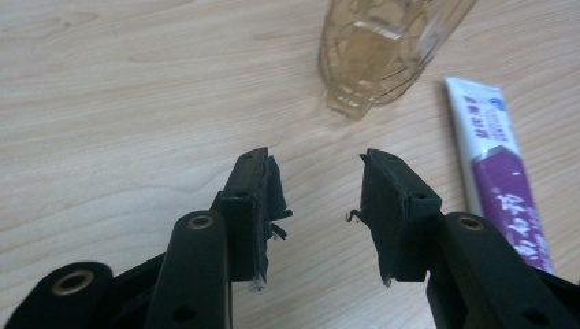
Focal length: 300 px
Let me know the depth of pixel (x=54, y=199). 16.0 centimeters
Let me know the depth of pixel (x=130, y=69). 20.2 centimeters
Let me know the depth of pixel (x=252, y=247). 7.7 centimeters
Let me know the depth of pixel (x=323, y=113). 20.2 centimeters
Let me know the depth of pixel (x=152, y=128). 18.4 centimeters
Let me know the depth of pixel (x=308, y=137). 19.2 centimeters
